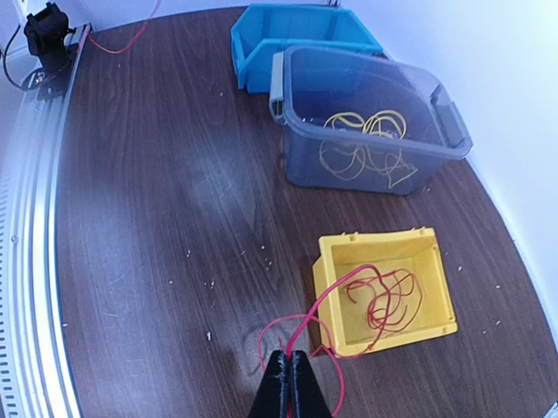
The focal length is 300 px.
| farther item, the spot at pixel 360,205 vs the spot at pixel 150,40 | The spot at pixel 150,40 |
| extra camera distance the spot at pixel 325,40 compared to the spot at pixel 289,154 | 18.8 cm |
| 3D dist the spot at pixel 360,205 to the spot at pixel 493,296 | 26.6 cm |
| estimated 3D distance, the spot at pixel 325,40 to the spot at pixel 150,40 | 38.5 cm |
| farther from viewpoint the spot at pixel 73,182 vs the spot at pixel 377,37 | The spot at pixel 377,37 |
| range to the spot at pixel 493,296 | 36.7 cm |
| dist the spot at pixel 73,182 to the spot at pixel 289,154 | 31.9 cm |
